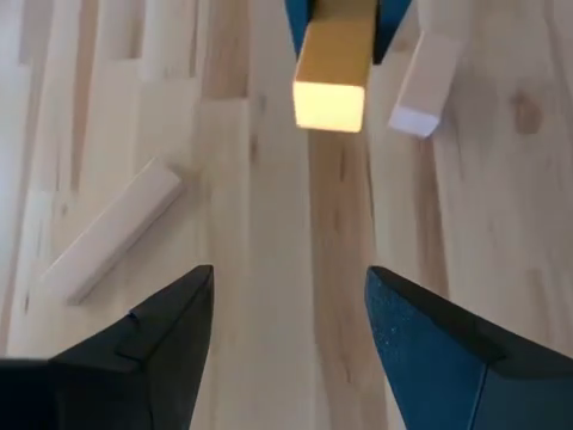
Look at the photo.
[request] Need the closer of the held block @ x=331, y=74 and the short plain block @ x=425, y=81 to the camera. Tell me briefly.
[reply] The held block sits closer.
[request] does the point at x=337, y=22 sit closer to the lens than the point at x=221, y=112 does
[reply] Yep.
[request] What's the front-to-back distance from the point at x=327, y=118 to the plain wooden plank @ x=109, y=231, relative to the camera? Answer in cm. Tell me briefly.
[reply] About 10 cm.
[request] distance from the plain wooden plank @ x=109, y=231 to the point at x=253, y=158? Answer in cm. Tell me briefly.
[reply] My estimate is 12 cm.
[request] Between the short plain block @ x=425, y=81 and the held block @ x=331, y=74, how far is it? Answer in cm. Tell me briefly.
[reply] 13 cm or so.
[request] Checking: how far is the point at x=246, y=84 from the point at x=337, y=22? Answer in cm. Tell me briefly.
[reply] That's roughly 15 cm.
[request] From the camera, how far is the point at x=73, y=308? Answer in cm. Tell me briefly.
[reply] The point at x=73, y=308 sits about 27 cm away.
[request] If I'm looking through this camera, how far away is the point at x=35, y=312? Answer in cm. Tell me briefly.
[reply] Looks like 27 cm.
